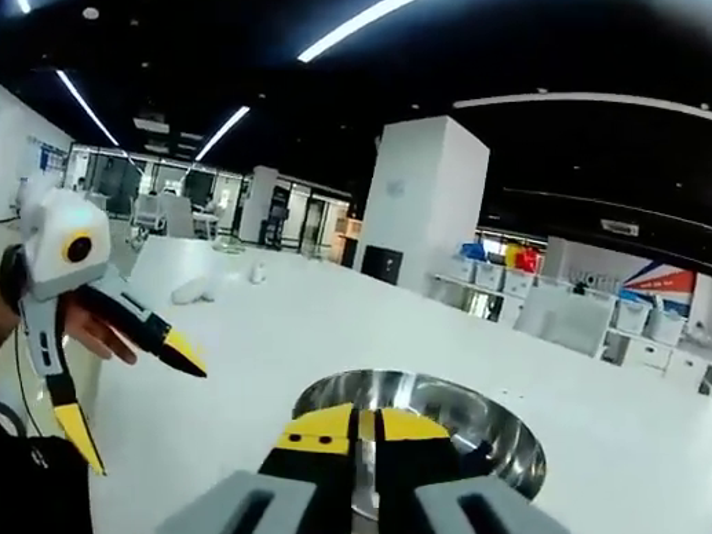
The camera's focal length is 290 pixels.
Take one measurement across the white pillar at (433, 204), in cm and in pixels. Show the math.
Real size ≈ 137.5 cm
Edges: (369, 190), (478, 214)
Size in pixels = √((478 - 369)² + (214 - 190)²) = 112 px
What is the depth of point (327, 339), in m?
0.588
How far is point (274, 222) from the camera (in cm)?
572.4
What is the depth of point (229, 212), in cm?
582.5
